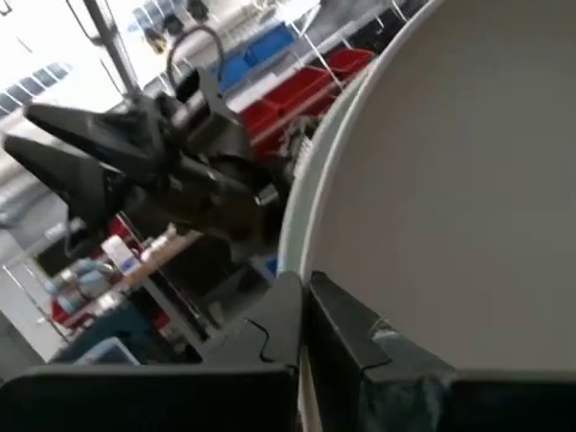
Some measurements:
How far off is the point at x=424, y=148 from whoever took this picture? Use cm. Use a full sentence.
The camera is separated from the point at x=424, y=148 by 13.3 centimeters.

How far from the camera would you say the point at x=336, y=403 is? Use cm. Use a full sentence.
Seen from the camera, the point at x=336, y=403 lies at a depth of 7.2 centimeters.

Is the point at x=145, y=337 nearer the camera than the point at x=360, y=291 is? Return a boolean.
False

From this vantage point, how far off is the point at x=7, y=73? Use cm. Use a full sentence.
From the lens, the point at x=7, y=73 is about 281.1 centimeters away.

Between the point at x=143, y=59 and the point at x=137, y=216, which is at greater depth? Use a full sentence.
Checking the point at x=143, y=59 against the point at x=137, y=216, the farther from the camera turns out to be the point at x=143, y=59.

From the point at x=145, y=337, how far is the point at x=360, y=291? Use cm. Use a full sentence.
A straight line from the point at x=145, y=337 to the point at x=360, y=291 would be 211.0 centimeters long.

